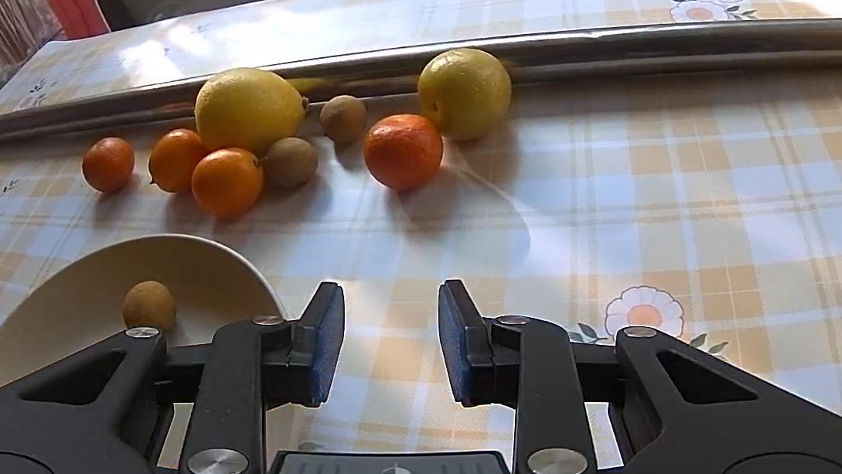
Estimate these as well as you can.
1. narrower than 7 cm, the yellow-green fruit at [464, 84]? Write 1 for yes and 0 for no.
1
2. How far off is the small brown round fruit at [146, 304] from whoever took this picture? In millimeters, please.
246 mm
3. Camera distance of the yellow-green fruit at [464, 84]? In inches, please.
11.0 in
